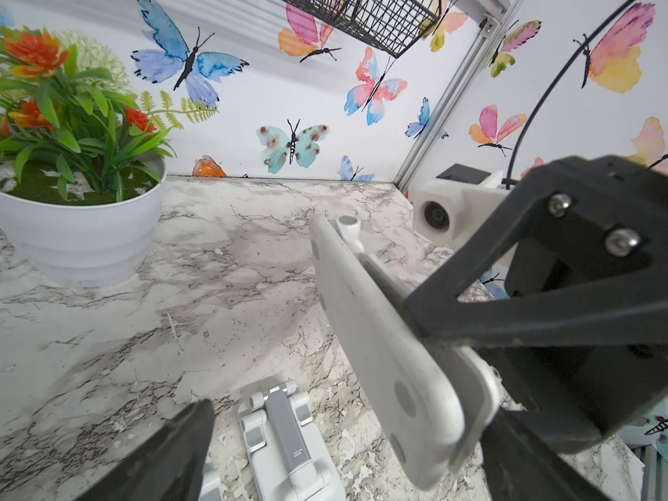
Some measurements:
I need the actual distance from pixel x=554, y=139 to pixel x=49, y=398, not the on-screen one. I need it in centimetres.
Around 79.9 cm.
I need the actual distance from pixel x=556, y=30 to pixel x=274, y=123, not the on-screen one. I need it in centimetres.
Around 55.3 cm.
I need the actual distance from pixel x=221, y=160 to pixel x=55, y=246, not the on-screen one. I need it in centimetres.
Around 30.5 cm.
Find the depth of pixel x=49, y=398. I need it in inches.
Close to 8.8 in.
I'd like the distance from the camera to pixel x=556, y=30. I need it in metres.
Maybe 0.523 m.
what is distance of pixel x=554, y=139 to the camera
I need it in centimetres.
That's 54.8 cm.
